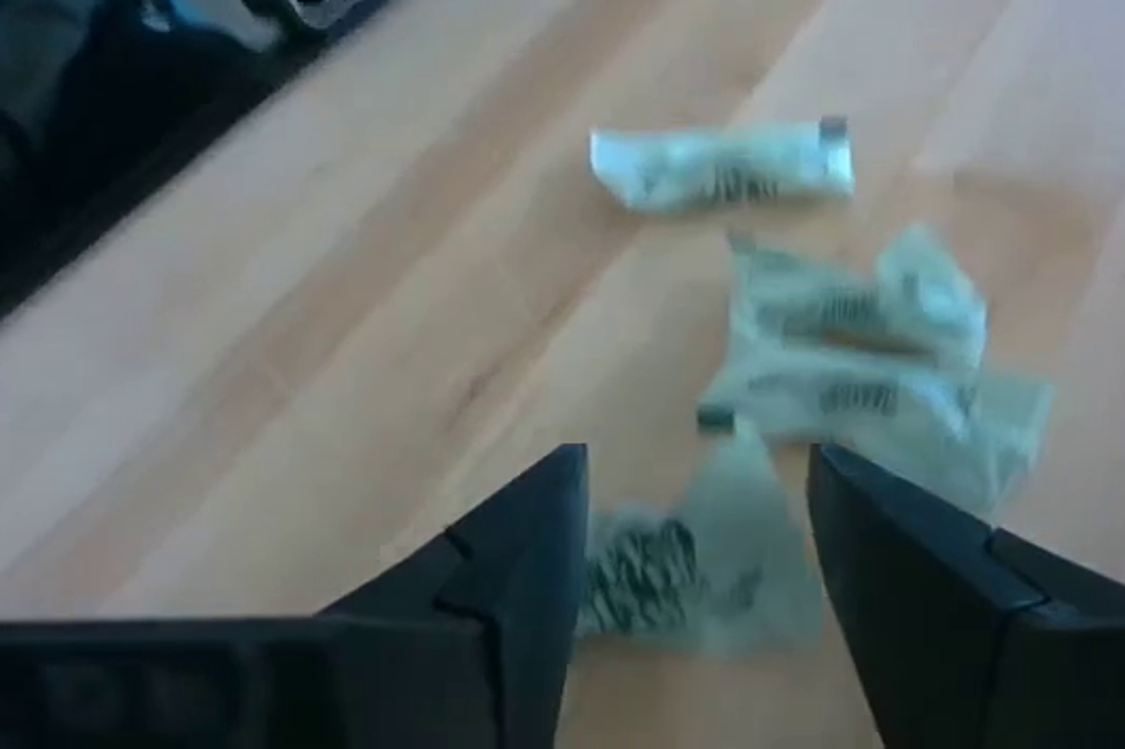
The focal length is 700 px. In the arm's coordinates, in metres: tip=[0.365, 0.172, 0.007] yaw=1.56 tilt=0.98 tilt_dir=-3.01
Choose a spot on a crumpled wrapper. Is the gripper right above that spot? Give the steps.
Crumpled wrapper: at (684, 546)
Going straight down, the gripper lands at: (713, 481)
Error right in the picture: about -0.005 m
Error up in the picture: about -0.010 m
Picture right, in the arm's axes = (cos(yaw), sin(yaw)) = (cos(1.56), sin(1.56)) = (0.011, 1.000)
Picture up, in the arm's axes = (-sin(yaw), cos(yaw)) = (-1.000, 0.011)
Move = error right * picture right + error up * picture up = -0.005 * (0.011, 1.000) + (-0.010) * (-1.000, 0.011) = (0.010, -0.005) m
Goal = tip + move = (0.365, 0.172) + (0.010, -0.005) = (0.375, 0.167) m
Distance to move = sqrt(0.010^2 + (-0.005)^2) = 0.011 m
Lined up (within 0.02 m)? 0.011 < 0.02, so yes
